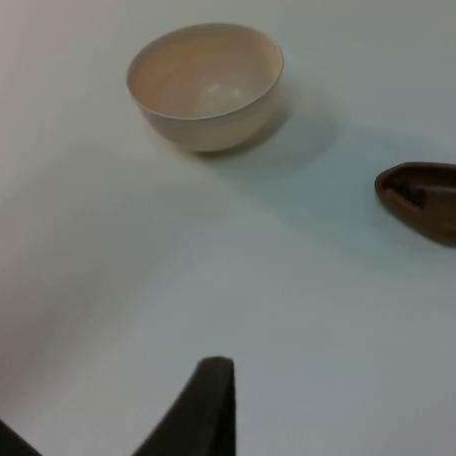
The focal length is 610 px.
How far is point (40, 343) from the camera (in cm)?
46.2
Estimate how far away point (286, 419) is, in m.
0.406
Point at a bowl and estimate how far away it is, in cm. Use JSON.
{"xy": [206, 84], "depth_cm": 63.0}
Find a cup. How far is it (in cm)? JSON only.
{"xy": [437, 200], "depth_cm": 50.9}
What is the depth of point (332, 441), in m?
0.394
